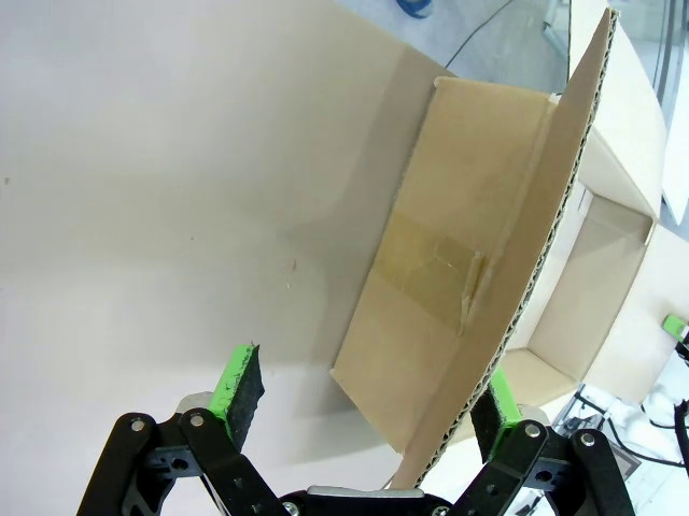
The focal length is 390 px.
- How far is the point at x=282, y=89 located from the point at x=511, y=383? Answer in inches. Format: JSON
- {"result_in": 15.5}
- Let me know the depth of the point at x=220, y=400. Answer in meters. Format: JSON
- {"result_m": 0.106}
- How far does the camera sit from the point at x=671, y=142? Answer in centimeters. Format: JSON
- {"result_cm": 62.5}
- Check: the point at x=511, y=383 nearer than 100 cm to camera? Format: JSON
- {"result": true}
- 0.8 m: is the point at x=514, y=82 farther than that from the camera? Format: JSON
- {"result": true}
